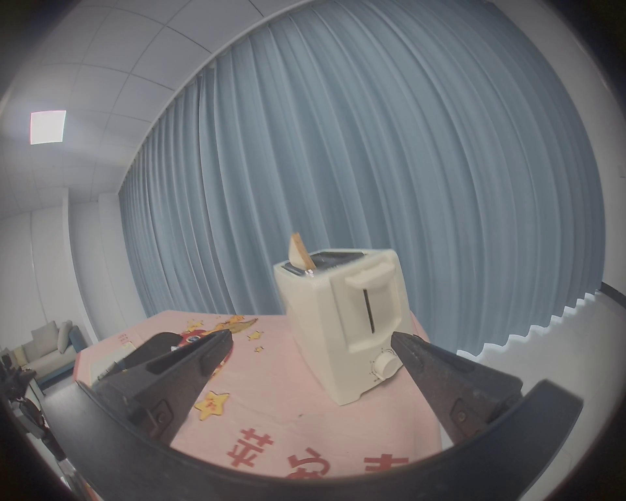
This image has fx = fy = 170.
Could you estimate how far the toaster located at x=346, y=320 is from the camera (inches)? No need to be exact.

6 in.

How far from the camera would you say pixel x=340, y=156 is (inches)? No need to be exact.

30 in.

Which one is deeper in the image, pixel x=434, y=248 or pixel x=199, y=148?

Pixel x=199, y=148.

Depth of pixel x=406, y=255 from the viewer (inches)? No need to be exact.

30 in.

In this photo, does pixel x=453, y=347 lie less than 62 in from the point the shot was taken from? True or false?

True.

If you measured from the camera, would pixel x=328, y=350 or pixel x=419, y=287 be closer?

Pixel x=328, y=350.

